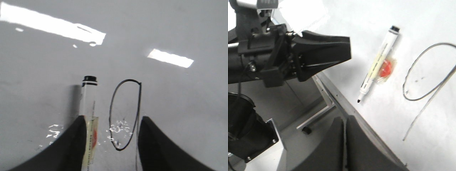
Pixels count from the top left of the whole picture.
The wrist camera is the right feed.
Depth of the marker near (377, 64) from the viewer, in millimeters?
Approx. 284 mm.

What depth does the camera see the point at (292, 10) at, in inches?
Approx. 23.7 in.

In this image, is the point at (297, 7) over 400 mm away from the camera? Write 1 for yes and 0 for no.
1

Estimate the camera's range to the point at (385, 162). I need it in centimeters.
Approx. 6.5 cm.

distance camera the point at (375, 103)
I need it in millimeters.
Approx. 312 mm.

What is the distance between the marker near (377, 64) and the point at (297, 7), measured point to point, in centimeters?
Approx. 40.6 cm.

